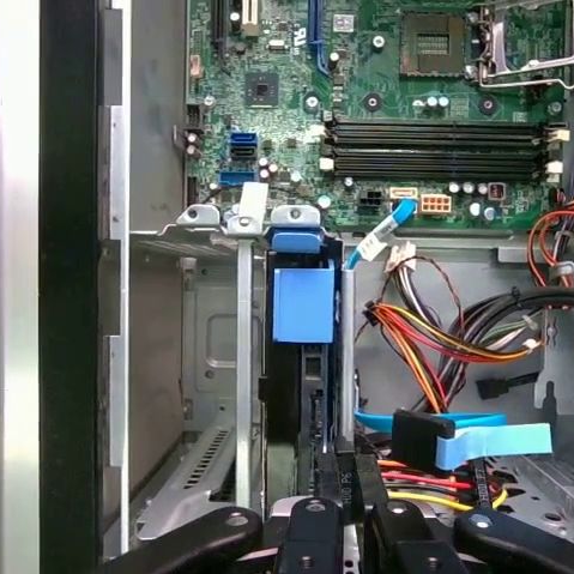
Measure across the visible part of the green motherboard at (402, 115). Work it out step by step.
Real span ≈ 24.3 cm
Endpoints: (188, 115), (562, 115)
Apparent span = 562 - 188 = 374 px
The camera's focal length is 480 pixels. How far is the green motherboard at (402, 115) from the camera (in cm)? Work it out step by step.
Distance = focal length · real span / apparent span = 480 · 24.3 / 374 = 31.2 cm
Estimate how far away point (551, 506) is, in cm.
24.5
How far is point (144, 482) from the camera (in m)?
0.224
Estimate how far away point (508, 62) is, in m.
0.306
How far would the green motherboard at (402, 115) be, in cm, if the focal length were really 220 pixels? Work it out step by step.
Distance = focal length · real span / apparent span = 220 · 24.3 / 374 = 14.3 cm
